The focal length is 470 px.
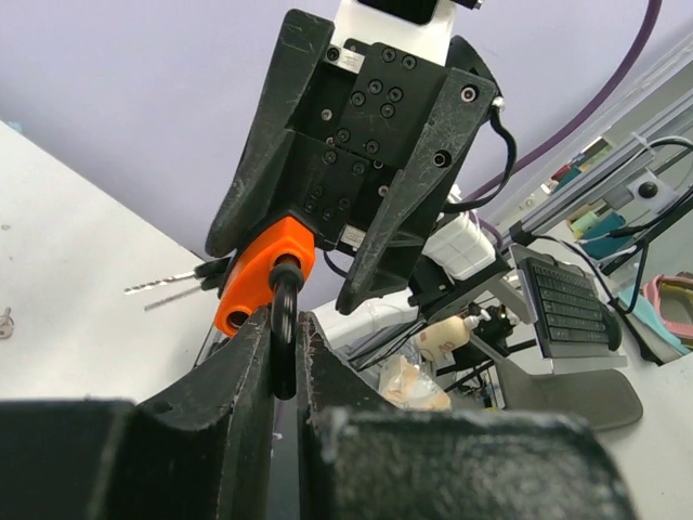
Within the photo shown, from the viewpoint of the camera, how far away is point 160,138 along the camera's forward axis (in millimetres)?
750

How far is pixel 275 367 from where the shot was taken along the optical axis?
0.397ft

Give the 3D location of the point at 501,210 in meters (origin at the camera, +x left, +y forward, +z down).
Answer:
(-0.265, 0.835, -0.085)

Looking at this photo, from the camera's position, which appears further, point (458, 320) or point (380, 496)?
point (458, 320)

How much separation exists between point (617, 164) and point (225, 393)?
0.710 metres

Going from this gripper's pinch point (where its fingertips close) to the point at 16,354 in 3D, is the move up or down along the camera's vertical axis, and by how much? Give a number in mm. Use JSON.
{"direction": "down", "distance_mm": 90}

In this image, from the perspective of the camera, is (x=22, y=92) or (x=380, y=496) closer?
(x=380, y=496)

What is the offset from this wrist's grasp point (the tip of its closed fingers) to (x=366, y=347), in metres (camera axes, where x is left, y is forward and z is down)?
(-0.055, 0.736, 0.145)

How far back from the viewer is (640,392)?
233.1cm

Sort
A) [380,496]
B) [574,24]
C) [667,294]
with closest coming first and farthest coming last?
[380,496] → [574,24] → [667,294]

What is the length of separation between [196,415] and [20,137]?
2.729ft

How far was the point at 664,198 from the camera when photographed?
65.3 cm

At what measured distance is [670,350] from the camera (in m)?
2.316

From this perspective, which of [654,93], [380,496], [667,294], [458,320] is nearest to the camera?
[380,496]

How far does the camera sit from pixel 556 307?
28.13 inches

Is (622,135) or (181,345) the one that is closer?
(181,345)

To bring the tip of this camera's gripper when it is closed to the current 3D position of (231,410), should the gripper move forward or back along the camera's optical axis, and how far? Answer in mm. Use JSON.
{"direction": "back", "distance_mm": 79}

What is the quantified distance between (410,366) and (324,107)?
776 mm

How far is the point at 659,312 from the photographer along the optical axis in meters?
2.451

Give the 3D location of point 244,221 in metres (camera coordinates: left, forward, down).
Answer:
(0.038, 0.170, -0.014)

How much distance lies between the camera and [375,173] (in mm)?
224

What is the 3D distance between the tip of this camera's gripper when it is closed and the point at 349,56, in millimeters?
131

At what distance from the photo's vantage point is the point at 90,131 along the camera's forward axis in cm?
74.7

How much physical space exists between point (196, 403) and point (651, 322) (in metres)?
2.810

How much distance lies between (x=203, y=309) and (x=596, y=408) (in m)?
2.218

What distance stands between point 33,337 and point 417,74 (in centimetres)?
54.1

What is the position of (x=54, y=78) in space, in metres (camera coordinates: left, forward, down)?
(0.462, 0.700, -0.288)
